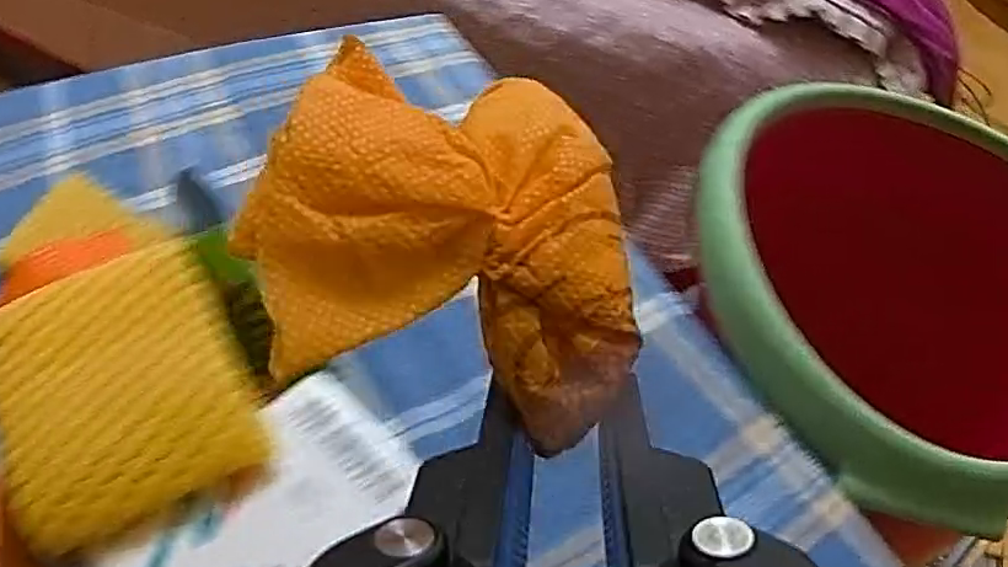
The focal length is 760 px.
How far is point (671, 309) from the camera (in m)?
0.303
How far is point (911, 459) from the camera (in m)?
0.241
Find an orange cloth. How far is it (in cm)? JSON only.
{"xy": [373, 209], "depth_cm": 9.4}
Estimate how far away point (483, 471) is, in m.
0.092
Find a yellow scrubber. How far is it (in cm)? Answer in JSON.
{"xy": [113, 375], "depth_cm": 17.2}
